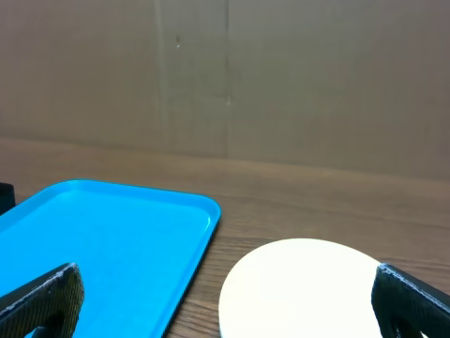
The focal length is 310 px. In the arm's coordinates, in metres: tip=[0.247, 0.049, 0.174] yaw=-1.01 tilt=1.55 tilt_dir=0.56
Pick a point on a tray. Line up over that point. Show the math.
Tray: pixel (70, 248)
Where the gripper would land: below the picture
Offset right in the picture ~ -0.200 m
Offset up in the picture ~ 0.233 m
Picture right, in the arm's axes = (cos(yaw), sin(yaw)) = (cos(-1.01), sin(-1.01)) = (0.532, -0.847)
Picture up, in the arm's axes = (-sin(yaw), cos(yaw)) = (0.847, 0.532)
Move = offset right * picture right + offset up * picture up = -0.200 * (0.532, -0.847) + 0.233 * (0.847, 0.532) = (0.091, 0.293) m
New position = tip + move = (0.247, 0.049) + (0.091, 0.293) = (0.338, 0.342) m
Length of the move = sqrt(0.091**2 + 0.293**2) = 0.307 m
Lined up before the move (within 0.02 m)? 0.307 >= 0.02, so no
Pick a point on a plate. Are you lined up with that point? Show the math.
Plate: pixel (299, 285)
Where the gripper would land: below the picture
Offset right in the picture ~ 0.078 m
Offset up in the picture ~ 0.169 m
Picture right, in the arm's axes = (cos(yaw), sin(yaw)) = (cos(-1.01), sin(-1.01)) = (0.532, -0.847)
Picture up, in the arm's axes = (-sin(yaw), cos(yaw)) = (0.847, 0.532)
Move = offset right * picture right + offset up * picture up = 0.078 * (0.532, -0.847) + 0.169 * (0.847, 0.532) = (0.185, 0.024) m
New position = tip + move = (0.247, 0.049) + (0.185, 0.024) = (0.432, 0.073) m
Length of the move = sqrt(0.185**2 + 0.024**2) = 0.187 m
Lined up (within 0.02 m)? 0.187 >= 0.02, so no
